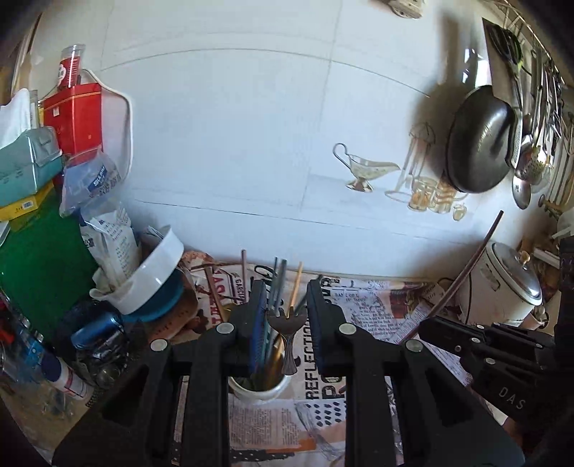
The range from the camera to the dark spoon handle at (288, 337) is 113 mm.
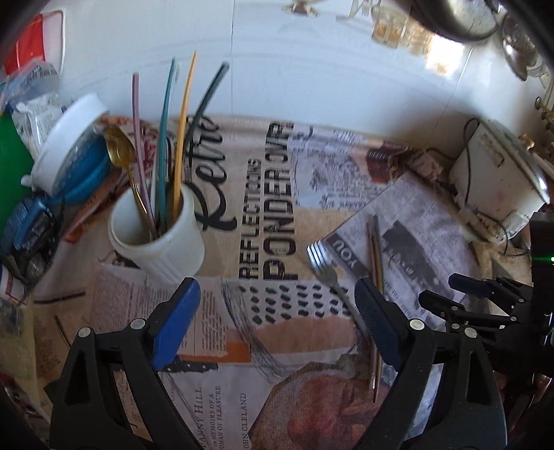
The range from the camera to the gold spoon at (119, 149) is 161 mm.
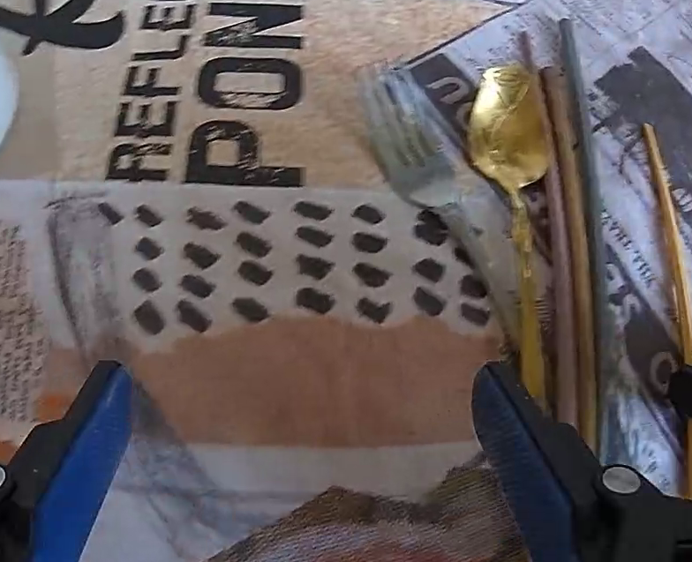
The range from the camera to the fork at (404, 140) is 196 mm.
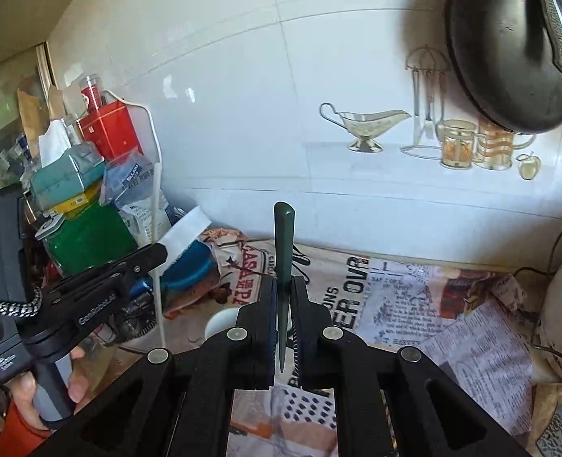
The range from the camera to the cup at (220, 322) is 370 mm.
